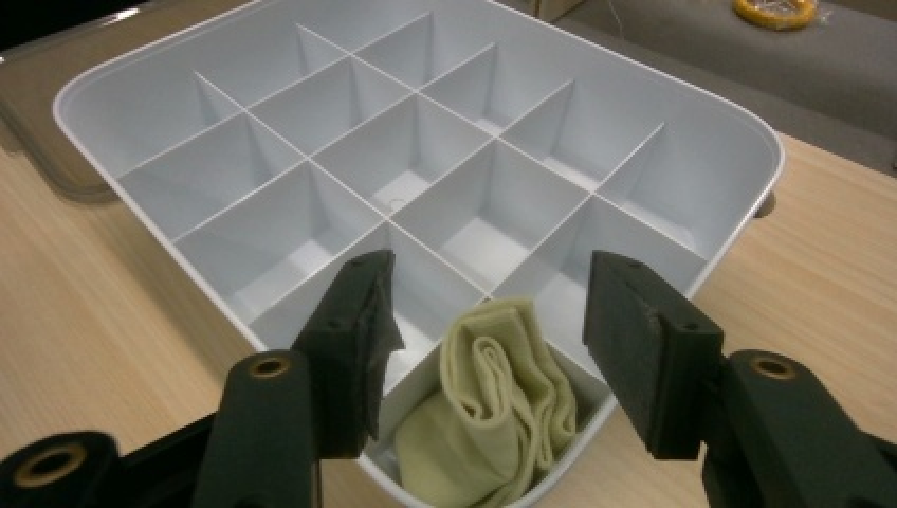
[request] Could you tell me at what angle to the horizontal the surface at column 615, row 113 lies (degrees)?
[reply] 83
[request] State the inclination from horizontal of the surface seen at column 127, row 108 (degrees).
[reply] 84
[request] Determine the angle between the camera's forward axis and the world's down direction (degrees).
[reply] 36
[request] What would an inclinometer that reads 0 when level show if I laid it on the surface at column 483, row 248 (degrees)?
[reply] 0
